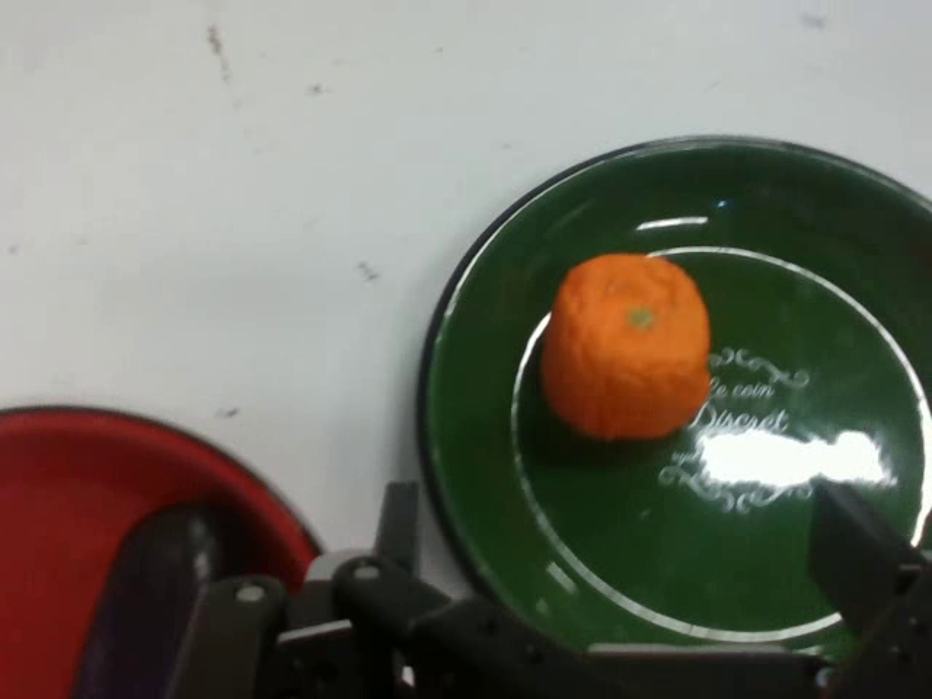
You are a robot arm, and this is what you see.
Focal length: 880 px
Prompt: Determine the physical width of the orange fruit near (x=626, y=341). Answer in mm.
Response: about 57 mm

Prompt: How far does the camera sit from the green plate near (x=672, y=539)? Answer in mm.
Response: about 312 mm

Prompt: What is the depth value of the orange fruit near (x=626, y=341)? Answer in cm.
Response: about 29.5 cm

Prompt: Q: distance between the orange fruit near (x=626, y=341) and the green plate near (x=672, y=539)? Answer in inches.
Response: about 2.9 in

